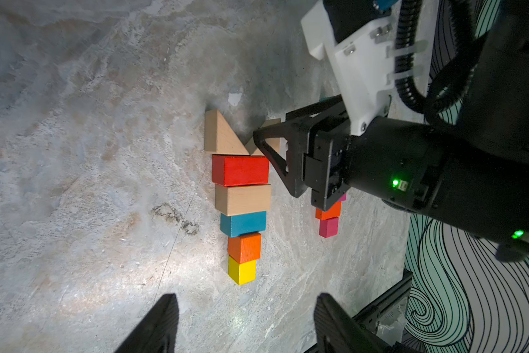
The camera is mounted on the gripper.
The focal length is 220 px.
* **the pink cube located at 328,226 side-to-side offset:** 13.8 cm right.
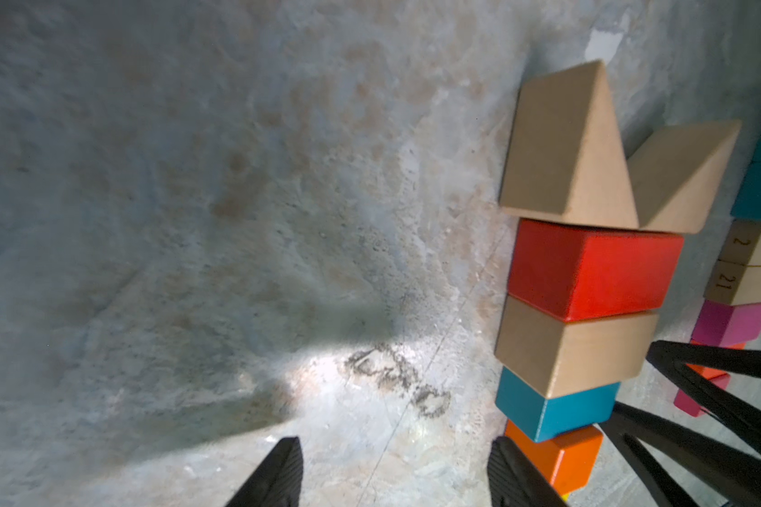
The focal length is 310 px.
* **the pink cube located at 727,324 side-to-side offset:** 21.7 cm right.
